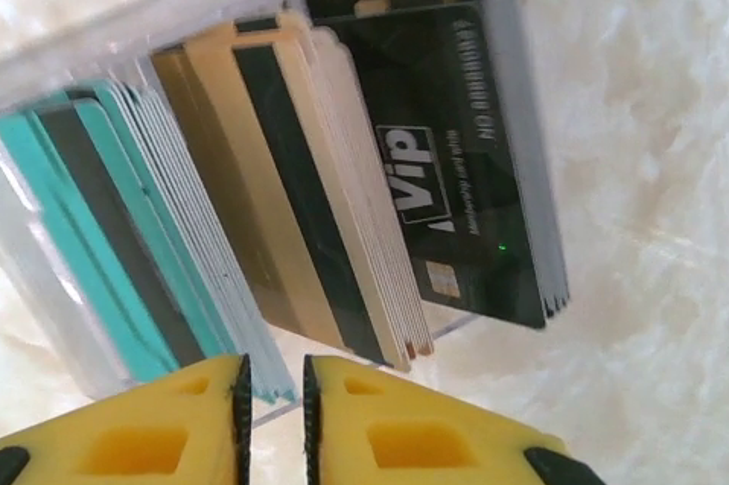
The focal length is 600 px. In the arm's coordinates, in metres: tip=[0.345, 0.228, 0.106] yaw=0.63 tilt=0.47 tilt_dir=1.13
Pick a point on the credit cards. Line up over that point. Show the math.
Credit cards: at (291, 183)
Spot straight below the gripper: (201, 283)
Gap right in the image: about 0.022 m
Gap up in the image: about 0.020 m
Image right, in the arm's axes = (cos(yaw), sin(yaw)) = (cos(0.63), sin(0.63)) = (0.808, 0.589)
Image up, in the arm's axes = (-sin(yaw), cos(yaw)) = (-0.589, 0.808)
Move = gap right * image right + gap up * image up = 0.022 * (0.808, 0.589) + 0.020 * (-0.589, 0.808) = (0.006, 0.029) m
Goal = tip + move = (0.345, 0.228) + (0.006, 0.029) = (0.351, 0.257) m
Length of the move = sqrt(0.006^2 + 0.029^2) = 0.030 m
Lined up to begin with (within 0.02 m)? 0.030 >= 0.02, so no
